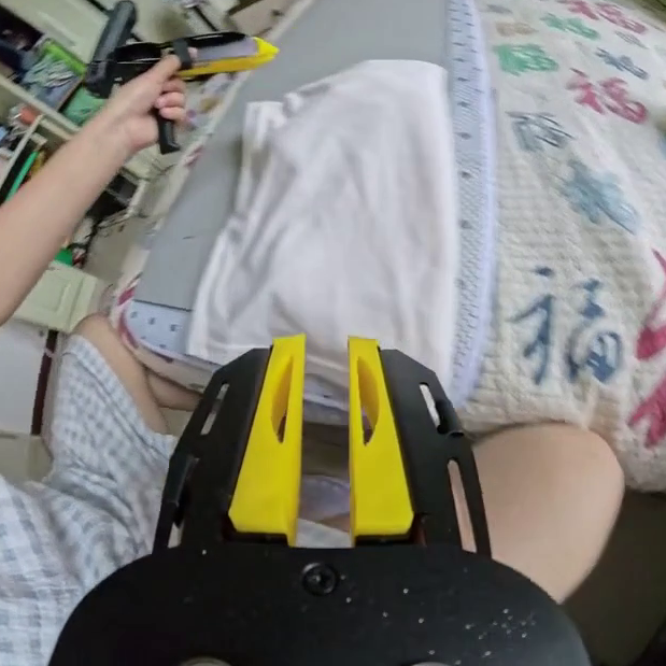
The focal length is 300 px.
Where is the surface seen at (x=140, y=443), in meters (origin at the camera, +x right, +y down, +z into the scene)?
(-0.286, 0.160, 0.376)

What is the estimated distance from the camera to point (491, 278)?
0.856ft

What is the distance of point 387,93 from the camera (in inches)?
11.91

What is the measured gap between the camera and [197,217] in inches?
17.07

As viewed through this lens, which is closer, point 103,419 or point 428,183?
point 428,183

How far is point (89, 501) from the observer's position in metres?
0.246

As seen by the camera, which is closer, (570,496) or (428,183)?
(570,496)

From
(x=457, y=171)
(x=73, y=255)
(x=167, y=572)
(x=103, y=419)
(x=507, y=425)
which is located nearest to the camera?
(x=167, y=572)

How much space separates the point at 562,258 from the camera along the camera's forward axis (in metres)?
0.241

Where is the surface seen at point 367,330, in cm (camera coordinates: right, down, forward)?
(3.0, -0.2, 26.5)

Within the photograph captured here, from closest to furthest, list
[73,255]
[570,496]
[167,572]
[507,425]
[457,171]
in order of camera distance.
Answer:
1. [167,572]
2. [570,496]
3. [507,425]
4. [457,171]
5. [73,255]

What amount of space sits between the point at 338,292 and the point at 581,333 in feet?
0.753

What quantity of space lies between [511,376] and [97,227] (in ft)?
9.594

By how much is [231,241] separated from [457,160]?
298mm

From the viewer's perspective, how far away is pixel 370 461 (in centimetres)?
7.1

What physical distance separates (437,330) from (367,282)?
82 mm

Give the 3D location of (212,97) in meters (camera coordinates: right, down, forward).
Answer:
(-0.795, -1.595, 1.605)

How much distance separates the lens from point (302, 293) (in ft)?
1.018

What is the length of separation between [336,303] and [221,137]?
1.484ft

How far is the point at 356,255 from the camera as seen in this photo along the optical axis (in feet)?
0.972

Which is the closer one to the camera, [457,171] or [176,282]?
[457,171]

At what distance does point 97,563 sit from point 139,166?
2404mm

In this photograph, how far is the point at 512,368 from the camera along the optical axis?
23.3 centimetres
